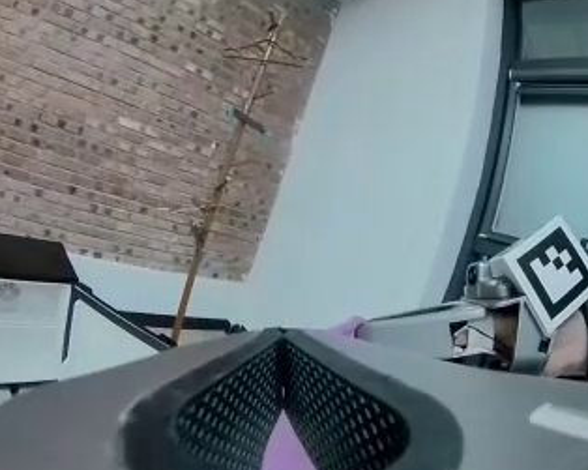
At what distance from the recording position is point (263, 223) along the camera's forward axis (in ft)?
6.136

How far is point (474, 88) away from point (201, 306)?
1861mm

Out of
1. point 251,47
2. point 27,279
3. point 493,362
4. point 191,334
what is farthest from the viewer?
point 191,334

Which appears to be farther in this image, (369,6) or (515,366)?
(369,6)

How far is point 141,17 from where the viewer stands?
1.063 m

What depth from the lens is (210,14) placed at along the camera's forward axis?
125.4 centimetres

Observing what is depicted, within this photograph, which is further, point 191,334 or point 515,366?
point 191,334

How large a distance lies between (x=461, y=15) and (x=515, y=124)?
58.7 cm

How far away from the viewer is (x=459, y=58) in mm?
1018

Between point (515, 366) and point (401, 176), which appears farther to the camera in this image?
point (401, 176)

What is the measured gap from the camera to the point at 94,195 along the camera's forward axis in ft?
4.026

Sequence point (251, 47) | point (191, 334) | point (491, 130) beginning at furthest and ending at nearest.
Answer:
point (191, 334) → point (251, 47) → point (491, 130)

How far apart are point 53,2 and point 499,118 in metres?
2.183

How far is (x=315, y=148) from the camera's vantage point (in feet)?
5.448

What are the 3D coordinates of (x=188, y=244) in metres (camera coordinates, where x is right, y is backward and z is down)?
(-0.622, -1.610, 0.064)

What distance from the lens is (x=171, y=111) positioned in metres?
1.323

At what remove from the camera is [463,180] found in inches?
40.07

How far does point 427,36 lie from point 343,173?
84.7cm

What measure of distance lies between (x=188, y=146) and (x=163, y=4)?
79.8 centimetres

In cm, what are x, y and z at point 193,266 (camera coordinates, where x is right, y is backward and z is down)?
(-39.1, -107.5, 13.1)

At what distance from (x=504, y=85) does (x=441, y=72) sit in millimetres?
336

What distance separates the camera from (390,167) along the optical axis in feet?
4.095

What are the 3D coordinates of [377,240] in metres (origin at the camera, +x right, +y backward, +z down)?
(0.370, -1.239, 0.029)
